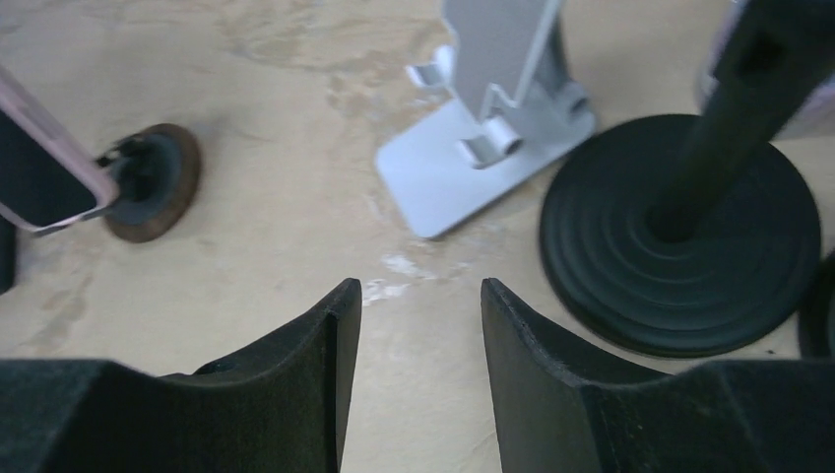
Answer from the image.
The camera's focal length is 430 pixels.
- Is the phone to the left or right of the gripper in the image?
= left
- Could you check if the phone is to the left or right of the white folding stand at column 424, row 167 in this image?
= left
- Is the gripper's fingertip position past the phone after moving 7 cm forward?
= no
